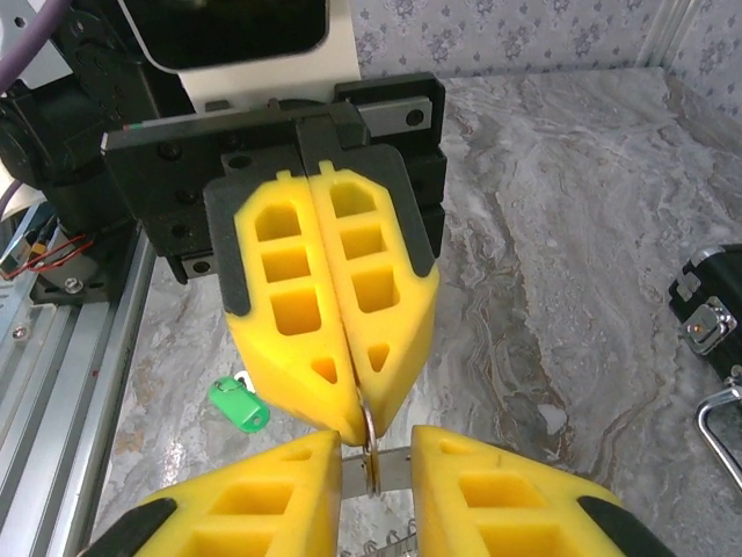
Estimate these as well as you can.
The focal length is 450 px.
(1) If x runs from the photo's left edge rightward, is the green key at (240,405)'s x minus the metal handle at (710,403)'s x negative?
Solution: yes
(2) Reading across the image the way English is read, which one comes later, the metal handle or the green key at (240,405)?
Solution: the metal handle
